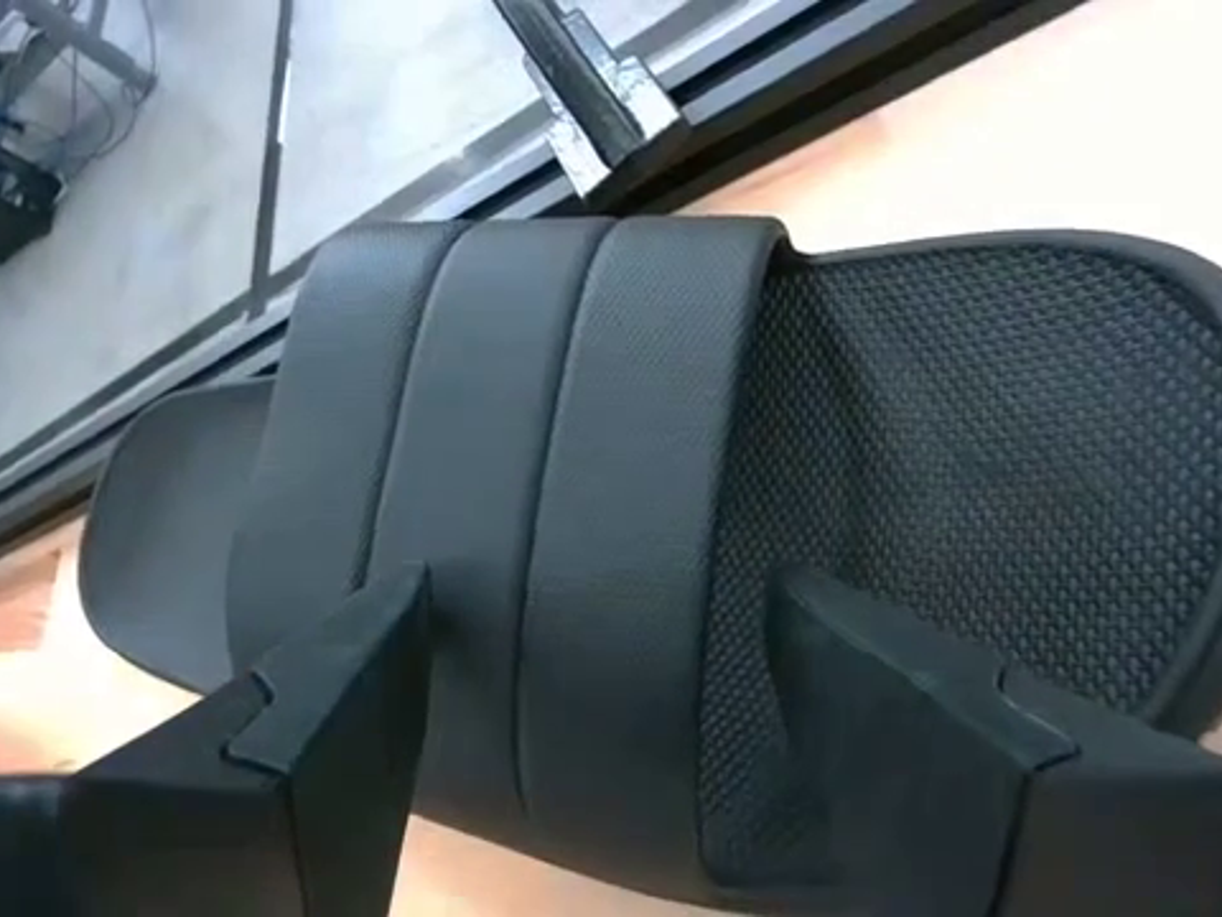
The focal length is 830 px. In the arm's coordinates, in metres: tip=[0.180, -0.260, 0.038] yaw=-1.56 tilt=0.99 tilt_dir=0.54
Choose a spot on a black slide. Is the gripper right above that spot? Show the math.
Black slide: at (609, 416)
Where the gripper would land: (619, 594)
Offset right in the image ≈ 0.007 m
Offset up in the image ≈ 0.019 m
Image right, in the arm's axes = (cos(yaw), sin(yaw)) = (cos(-1.56), sin(-1.56)) = (0.011, -1.000)
Image up, in the arm's axes = (-sin(yaw), cos(yaw)) = (1.000, 0.011)
Move = offset right × image right + offset up × image up = 0.007 × (0.011, -1.000) + 0.019 × (1.000, 0.011) = (0.019, -0.007) m
New position = tip + move = (0.180, -0.260) + (0.019, -0.007) = (0.199, -0.267) m
Distance to move = √(0.019² + (-0.007)²) = 0.02025 m
Lined up (within 0.02 m)? 0.02025 ≥ 0.02, so no
